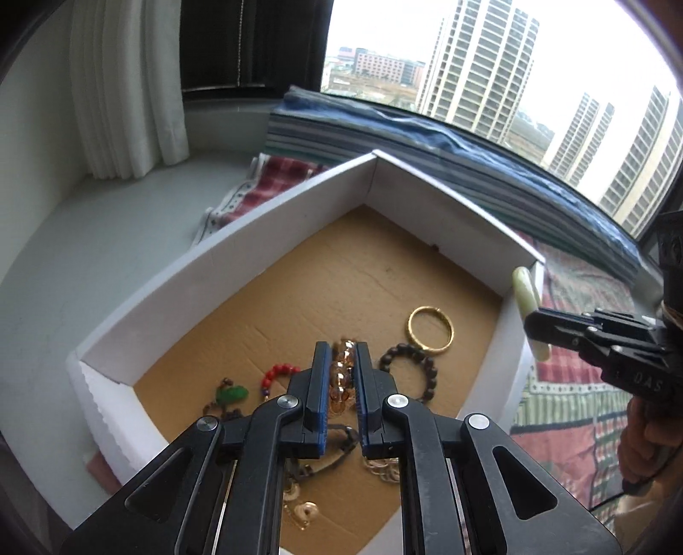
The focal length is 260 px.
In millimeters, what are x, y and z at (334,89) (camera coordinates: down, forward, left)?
(-449, 492, 10)

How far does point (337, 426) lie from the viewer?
21.2cm

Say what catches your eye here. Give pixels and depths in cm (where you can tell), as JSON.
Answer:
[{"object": "white curtain", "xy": [128, 86]}, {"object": "gold bangle", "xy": [430, 330]}, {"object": "amber bead strand", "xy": [342, 376]}, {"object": "white box", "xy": [254, 271], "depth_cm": 29.6}, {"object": "red bead bracelet", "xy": [278, 376]}, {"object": "green pendant", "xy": [233, 395], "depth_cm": 21.7}]

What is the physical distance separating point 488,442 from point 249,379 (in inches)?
8.96

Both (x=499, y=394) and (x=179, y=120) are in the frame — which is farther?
(x=179, y=120)

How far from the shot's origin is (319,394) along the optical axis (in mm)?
85

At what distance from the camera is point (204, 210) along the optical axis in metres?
0.388

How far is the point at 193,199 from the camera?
40.4 cm

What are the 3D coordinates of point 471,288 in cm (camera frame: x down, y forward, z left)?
(0.8, 35.2, -19.5)

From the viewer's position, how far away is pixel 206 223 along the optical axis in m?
0.350

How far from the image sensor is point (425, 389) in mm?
253

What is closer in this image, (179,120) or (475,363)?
(475,363)

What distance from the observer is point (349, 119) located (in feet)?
1.396

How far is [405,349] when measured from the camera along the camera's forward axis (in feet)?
0.910

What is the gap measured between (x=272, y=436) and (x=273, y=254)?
26.6 centimetres

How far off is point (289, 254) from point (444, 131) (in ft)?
1.273

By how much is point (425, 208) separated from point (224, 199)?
1.033ft

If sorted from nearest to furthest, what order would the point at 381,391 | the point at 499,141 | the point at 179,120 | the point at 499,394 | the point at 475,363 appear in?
the point at 381,391 < the point at 499,394 < the point at 475,363 < the point at 179,120 < the point at 499,141
